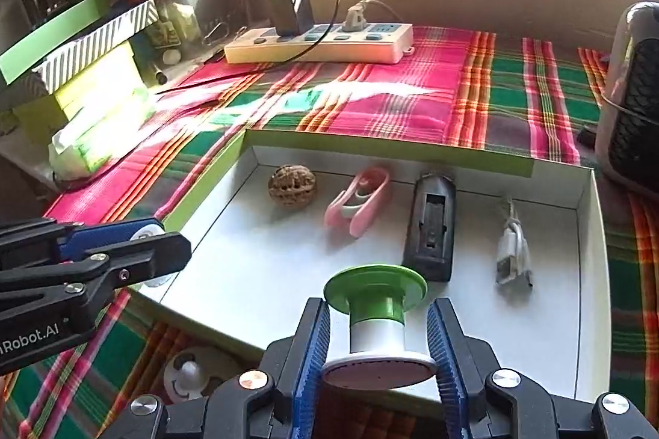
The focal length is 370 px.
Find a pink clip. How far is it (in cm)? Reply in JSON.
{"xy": [358, 204], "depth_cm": 22.8}
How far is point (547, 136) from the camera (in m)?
0.268
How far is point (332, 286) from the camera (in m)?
0.112
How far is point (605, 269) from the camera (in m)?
0.145
